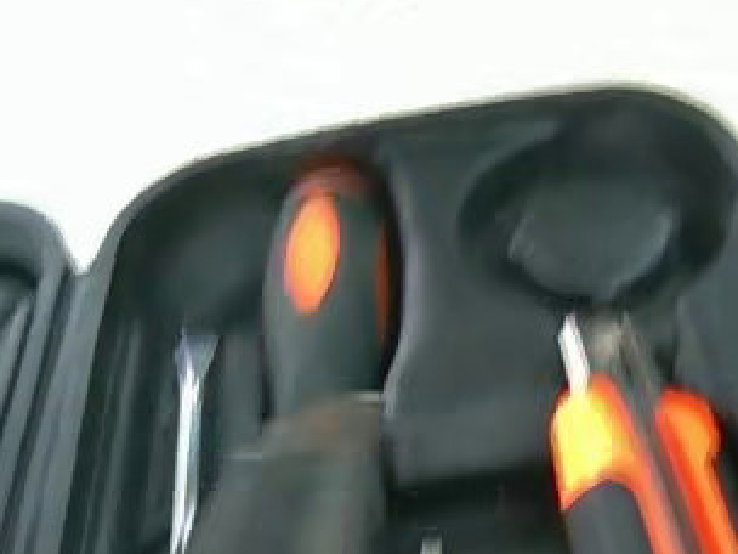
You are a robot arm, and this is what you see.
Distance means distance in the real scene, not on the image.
The spot at pixel (x=47, y=538) from the spot at pixel (x=268, y=302), distance? -> 6.4 centimeters
The spot at pixel (x=642, y=181) from the spot at pixel (x=280, y=57), distance? -> 14.8 centimeters
The spot at pixel (x=251, y=475) from the spot at pixel (x=139, y=402), distance? -> 12.6 centimeters
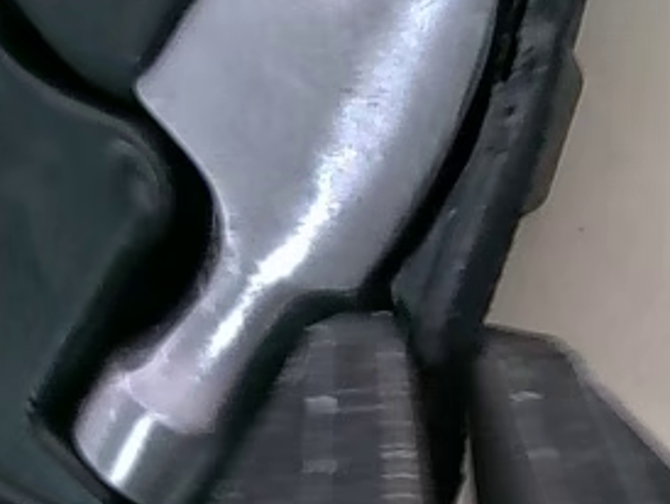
The spot at pixel (x=165, y=392) from the spot at pixel (x=226, y=417), distance? -> 0.8 centimeters
The spot at pixel (x=639, y=228) from the spot at pixel (x=346, y=8), distance? -> 4.9 centimeters
The spot at pixel (x=553, y=473) from the spot at pixel (x=563, y=373), distance? -> 1.9 centimeters
